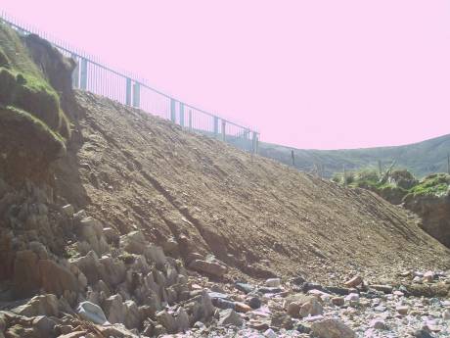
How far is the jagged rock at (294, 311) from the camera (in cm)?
814.1
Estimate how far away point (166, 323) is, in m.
6.578
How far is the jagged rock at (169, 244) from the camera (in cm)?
961.7
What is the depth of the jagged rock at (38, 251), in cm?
635.2
